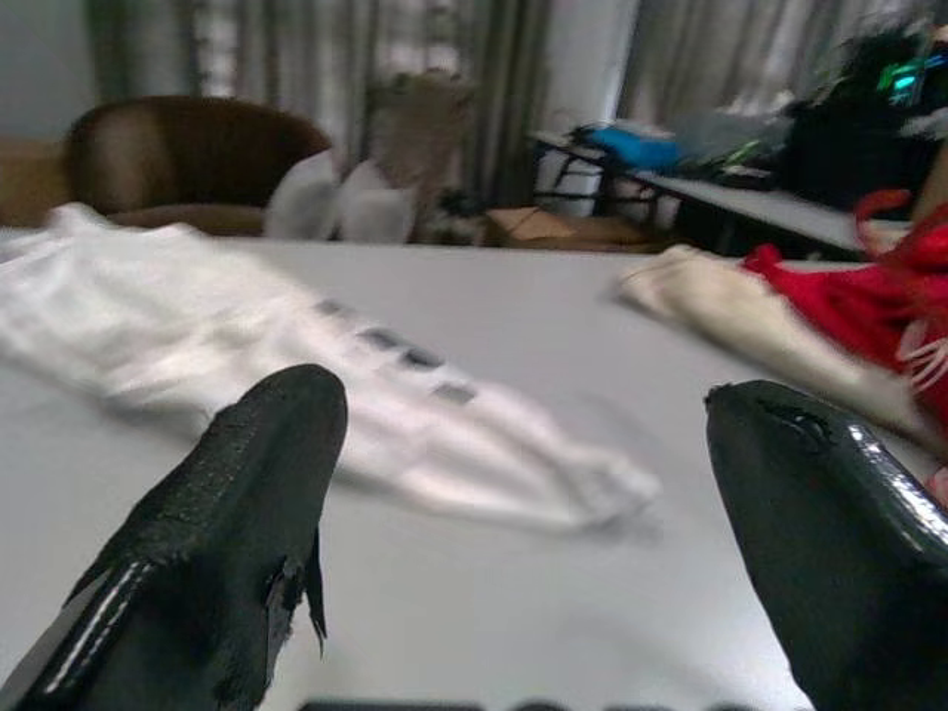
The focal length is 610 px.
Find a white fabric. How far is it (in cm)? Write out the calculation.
Position in the image: (689, 288)
Edges: (645, 264), (911, 394)
Size in pixels = sqrt((911 - 645)^2 + (394 - 264)^2) = 296 px
Actual size: about 24.7 cm
Depth = focal length * actual size / size in pixels = 610 * 24.7 / 296 = 50.9 cm
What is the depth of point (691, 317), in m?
0.522
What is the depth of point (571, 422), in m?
0.359
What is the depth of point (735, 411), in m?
0.091
